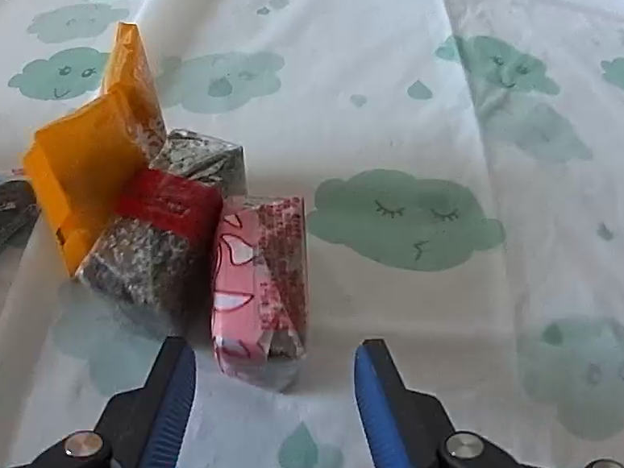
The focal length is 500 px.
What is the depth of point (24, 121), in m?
0.216
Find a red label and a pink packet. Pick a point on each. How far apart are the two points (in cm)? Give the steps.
Red label: at (176, 201), depth ≈ 14.0 cm
Pink packet: at (262, 291), depth ≈ 12.6 cm
Offset across the image ≈ 3.4 cm
Depth offset = 14.0 - 12.6 = 1.4 cm
Total distance = √(offset across the image² + depth offset²) = √(3.4² + 1.4²) = 3.7 cm
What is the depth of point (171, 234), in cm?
13.3
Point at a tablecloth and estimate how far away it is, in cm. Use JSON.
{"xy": [605, 66], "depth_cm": 23.5}
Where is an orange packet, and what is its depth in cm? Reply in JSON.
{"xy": [97, 155], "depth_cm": 13.4}
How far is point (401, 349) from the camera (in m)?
0.148
